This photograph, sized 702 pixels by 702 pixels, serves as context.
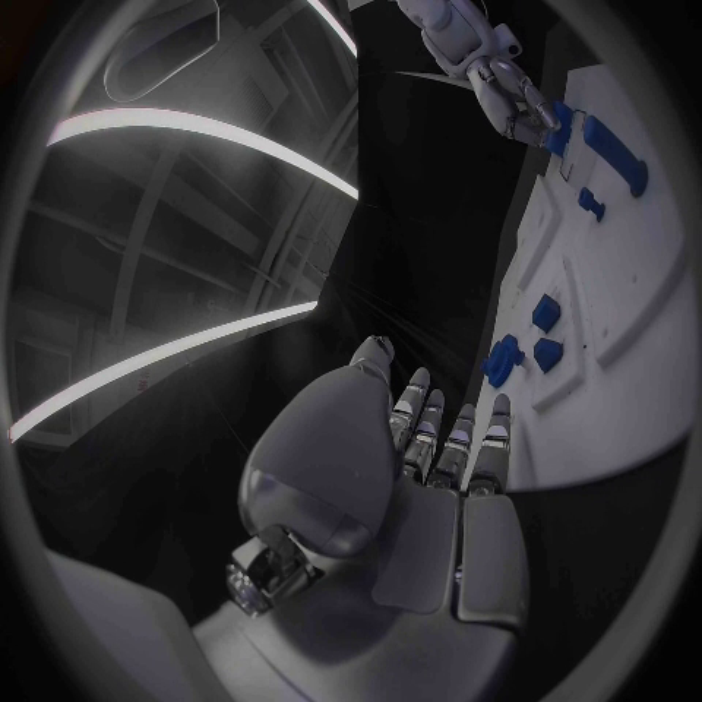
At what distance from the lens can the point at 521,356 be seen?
0.110 meters
